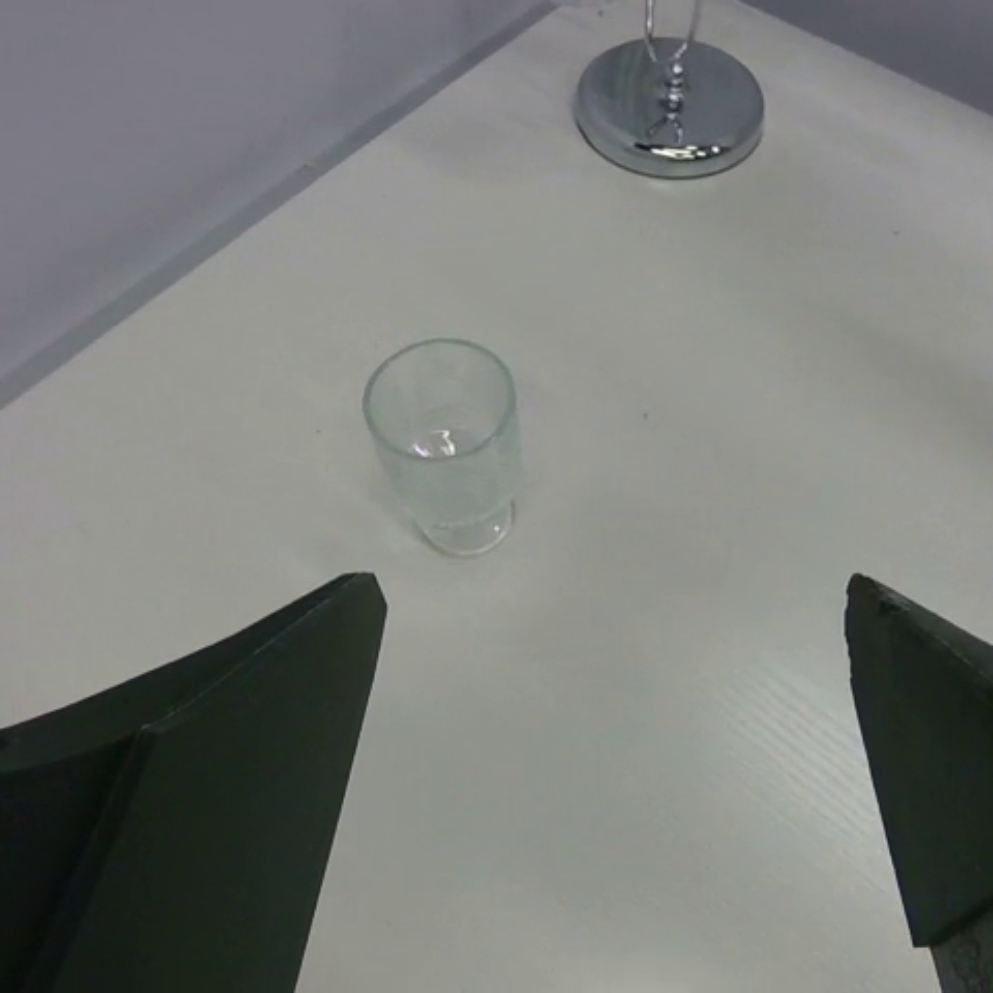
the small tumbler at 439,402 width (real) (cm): 6.2
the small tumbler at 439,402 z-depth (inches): 15.7
